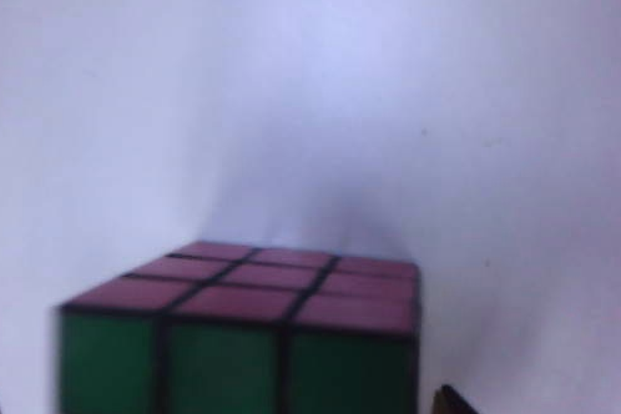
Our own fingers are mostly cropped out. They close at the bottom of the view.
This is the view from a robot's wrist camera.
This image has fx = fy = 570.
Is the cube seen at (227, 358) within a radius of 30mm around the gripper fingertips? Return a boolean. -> true
